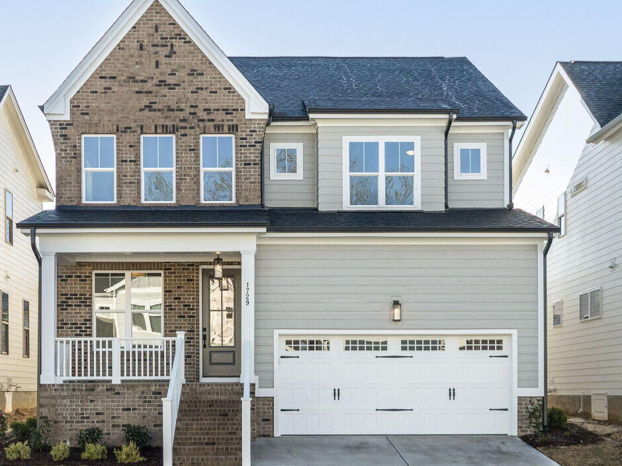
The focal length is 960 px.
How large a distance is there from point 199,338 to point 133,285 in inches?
70.7

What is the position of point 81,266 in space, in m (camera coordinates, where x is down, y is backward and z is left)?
(0.69, -19.57, 4.71)

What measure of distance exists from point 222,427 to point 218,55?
25.0ft

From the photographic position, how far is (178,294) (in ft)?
64.3

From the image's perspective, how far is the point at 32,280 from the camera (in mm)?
28383

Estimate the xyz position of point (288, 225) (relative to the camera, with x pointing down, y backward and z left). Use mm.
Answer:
(-143, -18729, 448)

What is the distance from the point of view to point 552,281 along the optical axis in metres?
26.1

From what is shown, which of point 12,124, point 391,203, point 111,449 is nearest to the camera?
point 111,449

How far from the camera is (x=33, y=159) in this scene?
2774 cm

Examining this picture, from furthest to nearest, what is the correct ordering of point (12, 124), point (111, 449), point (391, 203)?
point (12, 124) → point (391, 203) → point (111, 449)

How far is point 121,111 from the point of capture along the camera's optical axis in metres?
19.7

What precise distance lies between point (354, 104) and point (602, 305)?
24.9ft

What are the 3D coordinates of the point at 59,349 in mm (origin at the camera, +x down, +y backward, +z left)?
(2162, -17698, 4673)

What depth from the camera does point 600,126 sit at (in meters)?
21.7

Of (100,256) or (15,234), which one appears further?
(15,234)

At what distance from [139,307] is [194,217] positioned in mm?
2539

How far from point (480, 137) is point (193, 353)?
7.72 meters

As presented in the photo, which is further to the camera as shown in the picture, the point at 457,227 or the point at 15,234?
the point at 15,234

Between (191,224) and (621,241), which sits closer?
(191,224)

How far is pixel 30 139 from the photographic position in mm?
26627

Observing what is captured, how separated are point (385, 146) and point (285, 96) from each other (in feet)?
9.34

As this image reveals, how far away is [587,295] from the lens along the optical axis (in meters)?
23.3

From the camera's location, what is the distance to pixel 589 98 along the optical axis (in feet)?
73.3
